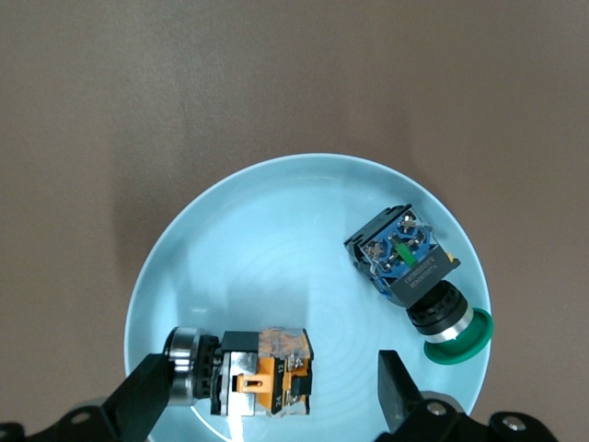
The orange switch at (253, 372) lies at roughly 15.3 centimetres from the camera.
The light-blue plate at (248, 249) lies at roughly 18.4 centimetres from the camera.
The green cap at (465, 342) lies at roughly 17.2 centimetres from the camera.
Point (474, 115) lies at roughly 20.2 centimetres from the camera.
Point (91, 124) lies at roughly 17.5 centimetres from the camera.
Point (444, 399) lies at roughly 19.1 centimetres from the camera.
